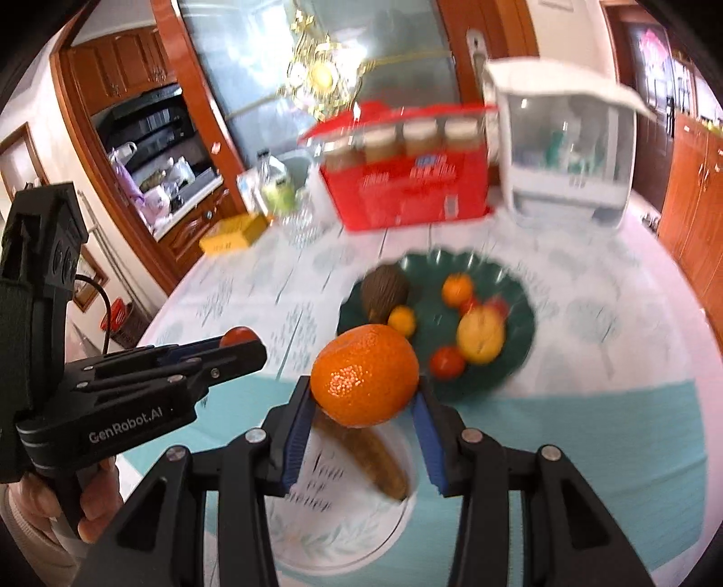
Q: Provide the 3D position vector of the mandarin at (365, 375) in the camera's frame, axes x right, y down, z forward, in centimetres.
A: (0.1, 2.4, 9.8)
